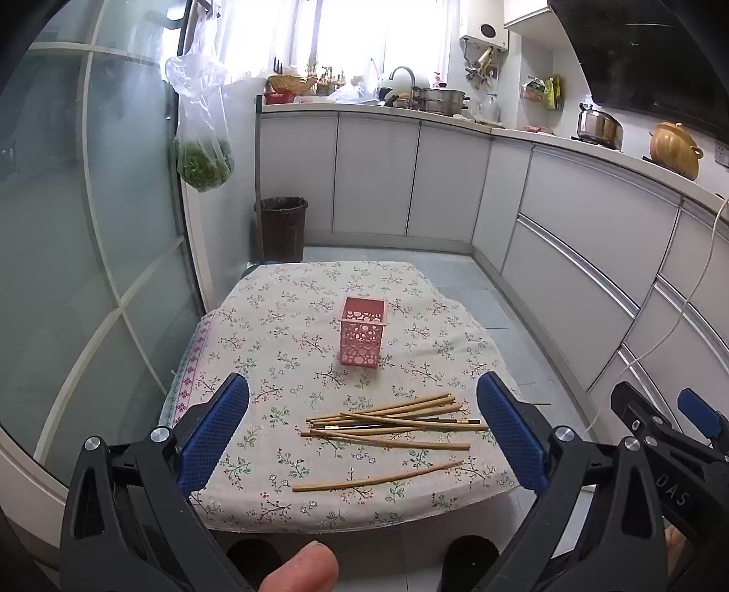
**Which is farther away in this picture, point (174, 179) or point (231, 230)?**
Ranking point (174, 179) and point (231, 230) by depth, the farther comes out as point (231, 230).

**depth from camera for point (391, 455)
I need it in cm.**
Point (391, 455) has a depth from the camera of 36.8 cm.

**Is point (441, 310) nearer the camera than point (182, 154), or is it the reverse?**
Checking point (441, 310) against point (182, 154), the one with less depth is point (182, 154).

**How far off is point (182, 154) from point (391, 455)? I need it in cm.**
The 3D distance between point (391, 455) and point (182, 154) comes to 61.1 cm.

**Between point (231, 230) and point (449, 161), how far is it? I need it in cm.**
Between point (449, 161) and point (231, 230), the distance is 114.9 cm.

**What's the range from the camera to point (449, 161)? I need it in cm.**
Looking through the camera, point (449, 161) is about 134.7 cm away.

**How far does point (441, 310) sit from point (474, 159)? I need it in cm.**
The distance of point (474, 159) from point (441, 310) is about 111.1 cm.

